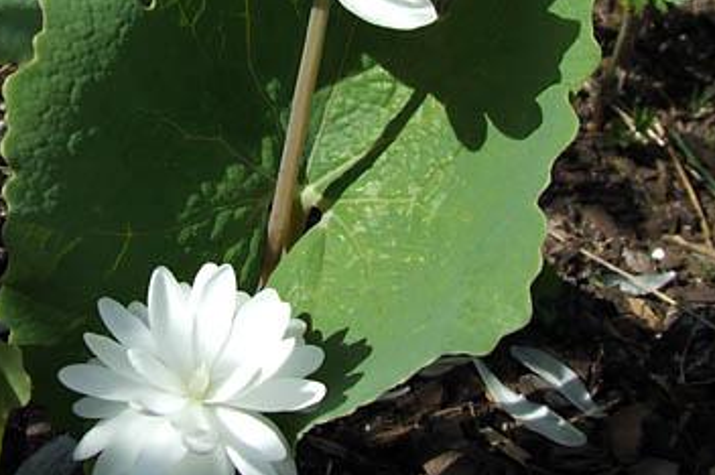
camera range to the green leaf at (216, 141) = 0.322 meters
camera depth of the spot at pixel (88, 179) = 0.304 meters
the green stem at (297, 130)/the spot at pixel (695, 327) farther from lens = The spot at pixel (695, 327)
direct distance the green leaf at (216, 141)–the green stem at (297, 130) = 0.019 meters
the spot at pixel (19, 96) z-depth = 0.296 meters
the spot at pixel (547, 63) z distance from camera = 0.307 meters
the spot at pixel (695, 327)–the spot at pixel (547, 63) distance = 0.101 meters
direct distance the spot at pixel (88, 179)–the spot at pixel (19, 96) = 0.017 meters
